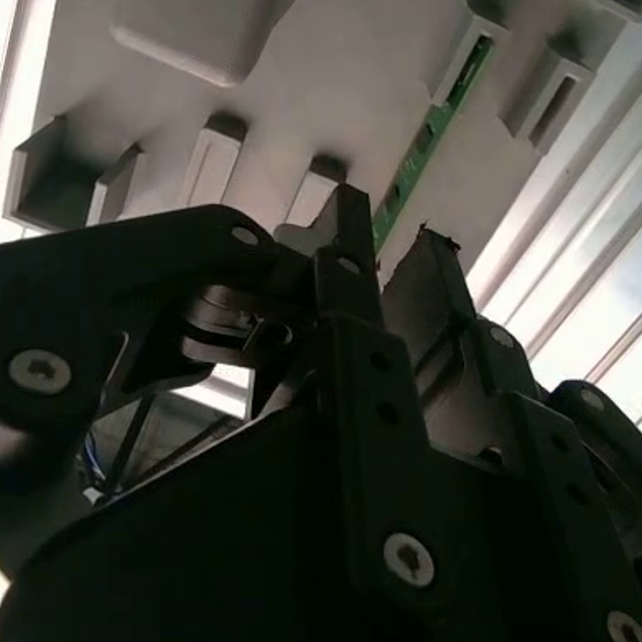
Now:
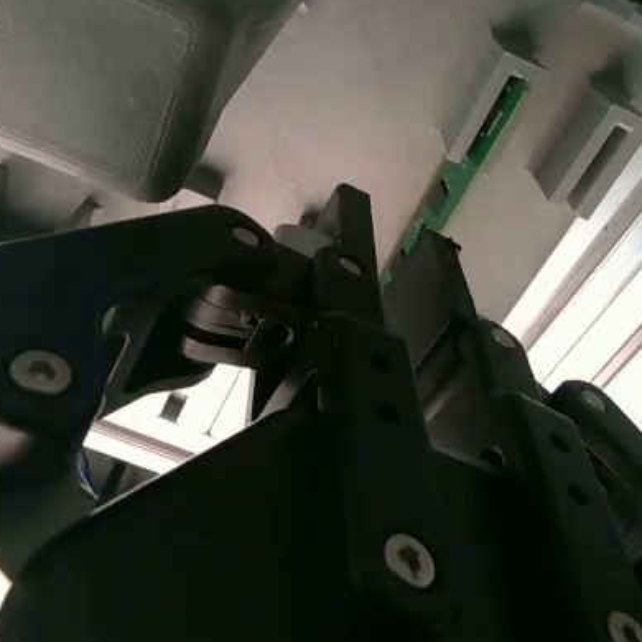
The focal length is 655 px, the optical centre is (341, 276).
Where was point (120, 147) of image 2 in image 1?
[211, 46]
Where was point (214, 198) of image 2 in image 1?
[240, 144]
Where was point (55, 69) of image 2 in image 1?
out of view
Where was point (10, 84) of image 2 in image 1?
[144, 5]
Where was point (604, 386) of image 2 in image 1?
[570, 311]
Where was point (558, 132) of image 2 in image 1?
[523, 85]
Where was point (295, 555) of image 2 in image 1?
on the gripper
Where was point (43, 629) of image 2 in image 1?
on the gripper
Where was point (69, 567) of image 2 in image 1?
on the gripper
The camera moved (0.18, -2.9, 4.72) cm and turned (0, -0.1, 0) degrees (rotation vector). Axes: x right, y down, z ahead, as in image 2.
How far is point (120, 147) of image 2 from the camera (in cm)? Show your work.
In image 1: (211, 46)
Lens distortion: small
Without the rotation = (211, 46) rotated by (0, 0.1, 0) degrees = (212, 46)
Parallax in y = 46 − 147 = -101 px
Pixels from centre = 46 − 276 = -230 px
Depth = (focal length × move down − pixels from centre × move ahead) ÷ parallax = (655 × (-2.9) − (-230) × 4.72) ÷ (-101) = (-1899.5 − (-1085.6)) ÷ (-101) = -813.9 ÷ (-101) = 8.1 cm
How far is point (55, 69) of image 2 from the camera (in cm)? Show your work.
In image 1: out of view, so can't triangulate
Depth ≈ 7.6 cm
